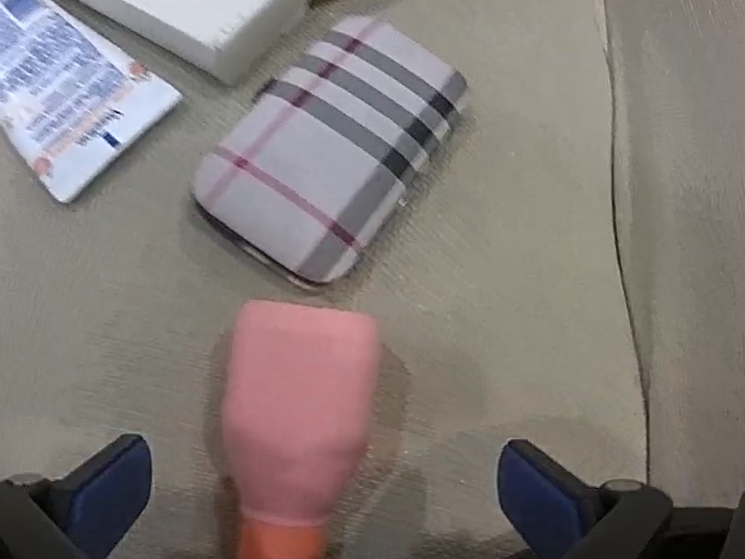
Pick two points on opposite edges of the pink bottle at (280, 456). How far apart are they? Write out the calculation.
Actual size ≈ 3.4 cm
Edge pixels: (226, 449), (356, 467)
Size in the image = sqrt((356 - 226)^2 + (467 - 449)^2) = 131 px
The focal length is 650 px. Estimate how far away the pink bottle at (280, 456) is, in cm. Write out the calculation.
Distance from the camera = focal length * actual size / size in the image = 650 * 3.4 / 131 = 16.9 cm
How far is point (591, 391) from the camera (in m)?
0.229
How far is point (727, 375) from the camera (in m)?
0.199
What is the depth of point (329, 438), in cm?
15.9
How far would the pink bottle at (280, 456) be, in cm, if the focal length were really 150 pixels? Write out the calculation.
Distance from the camera = focal length * actual size / size in the image = 150 * 3.4 / 131 = 3.9 cm
